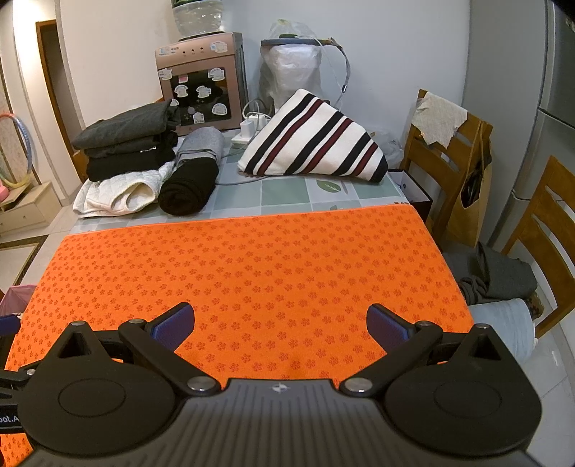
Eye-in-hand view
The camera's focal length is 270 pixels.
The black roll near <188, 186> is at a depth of 471 millimetres.
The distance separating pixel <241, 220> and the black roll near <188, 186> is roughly 119 millimetres.
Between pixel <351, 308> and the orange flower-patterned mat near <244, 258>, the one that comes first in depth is pixel <351, 308>.
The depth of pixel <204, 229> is 479 millimetres.
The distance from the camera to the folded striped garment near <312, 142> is 534 millimetres.
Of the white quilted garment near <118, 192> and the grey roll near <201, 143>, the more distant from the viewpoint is the grey roll.
